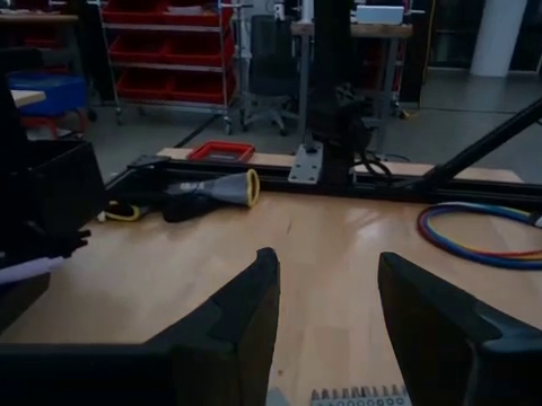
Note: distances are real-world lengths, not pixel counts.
The spot at pixel (140, 141) lies at a distance from the spot at pixel (304, 69) of about 1.64 meters.
The picture puts the spot at pixel (508, 34) at a depth of 5.05 meters.
The straight-line distance between the spot at pixel (243, 106) and the spot at pixel (256, 134) is 0.34 meters.
In the real scene, the spot at pixel (286, 52) and the spot at pixel (508, 34) are separated by 3.92 meters, point to point.
The spot at pixel (286, 52) has a depth from the camera of 3.27 meters.
The z-distance from the camera to the spot at pixel (243, 106) is 3.58 meters.
The z-distance from the camera to the spot at pixel (140, 141) is 3.28 meters.
